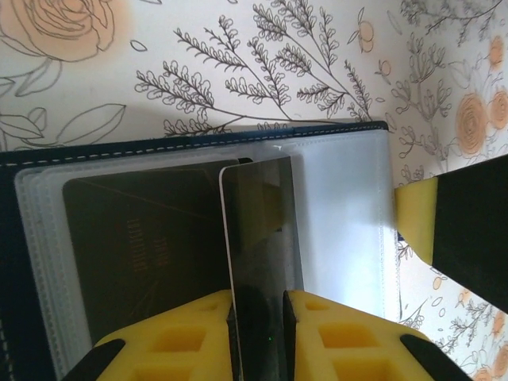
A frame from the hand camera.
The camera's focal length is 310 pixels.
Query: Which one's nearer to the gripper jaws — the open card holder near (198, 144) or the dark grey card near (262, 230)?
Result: The dark grey card.
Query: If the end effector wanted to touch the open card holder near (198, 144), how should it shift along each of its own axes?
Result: Left: 2.1 cm, up: 4.1 cm, forward: 2.8 cm.
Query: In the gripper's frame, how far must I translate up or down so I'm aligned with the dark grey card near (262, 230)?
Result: Up: 2.1 cm.
